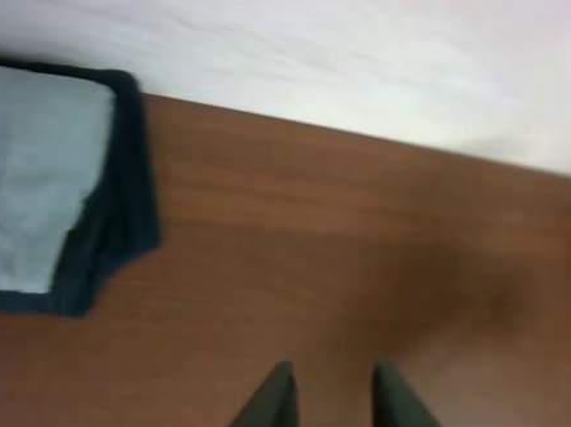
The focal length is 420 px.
Tell me the sideways offset of the fabric at <17, 121> relative to the end effector. Reply in plain English.
Roughly 28.2cm to the left.
How much more must the gripper move forward for its fingers to be level with the fabric at <17, 121>? Reply in plain English.
Something like 29.8cm.
